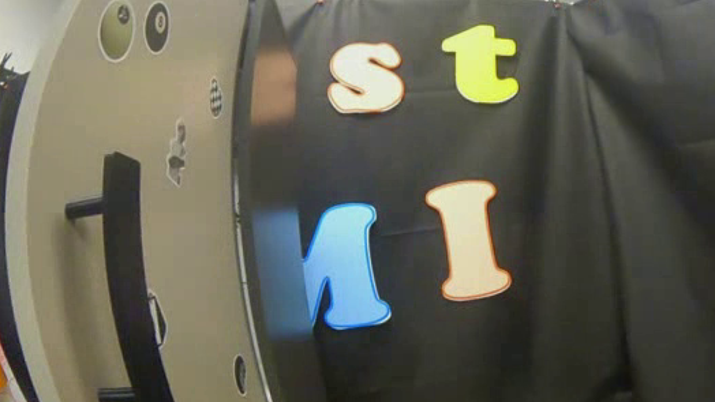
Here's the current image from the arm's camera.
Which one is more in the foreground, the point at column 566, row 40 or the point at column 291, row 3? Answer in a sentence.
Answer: Pretty sure it's the point at column 566, row 40.
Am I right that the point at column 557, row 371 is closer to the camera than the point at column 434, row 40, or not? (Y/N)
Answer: Y
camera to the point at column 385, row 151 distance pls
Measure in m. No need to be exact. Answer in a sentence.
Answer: I'd estimate 0.98 m.
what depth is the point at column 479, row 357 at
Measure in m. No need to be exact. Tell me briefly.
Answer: Around 0.86 m.
